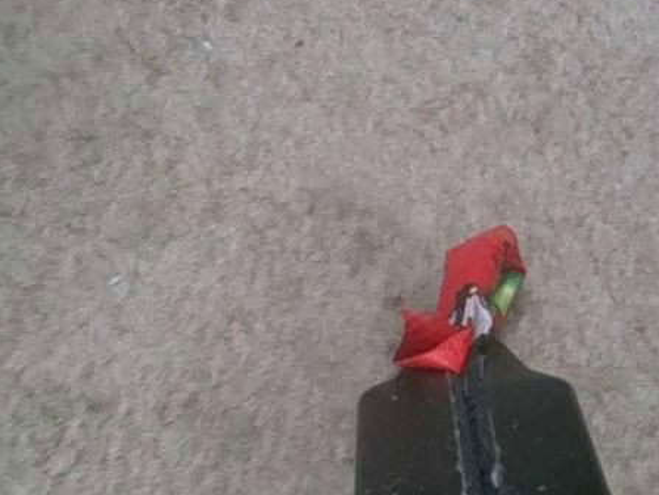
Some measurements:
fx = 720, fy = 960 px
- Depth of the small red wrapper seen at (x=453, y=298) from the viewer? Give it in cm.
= 13.0
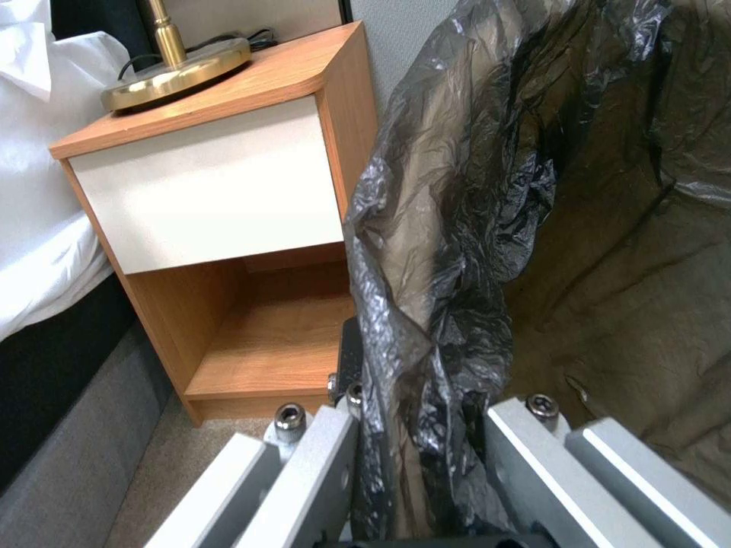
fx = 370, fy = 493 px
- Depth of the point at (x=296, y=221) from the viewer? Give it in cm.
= 45.1
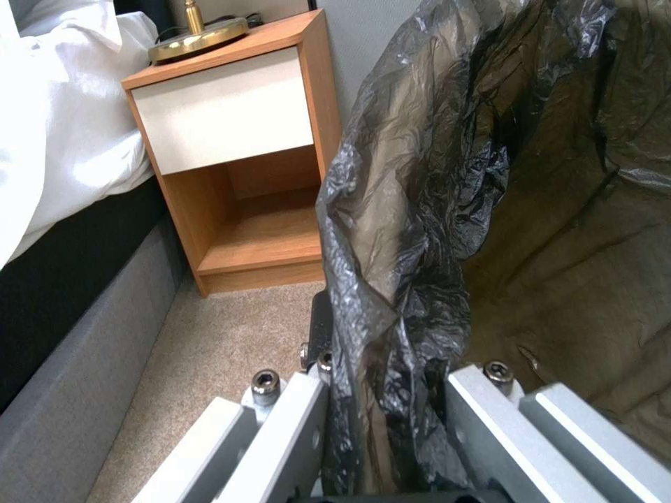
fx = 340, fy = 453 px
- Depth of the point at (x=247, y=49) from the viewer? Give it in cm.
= 58.7
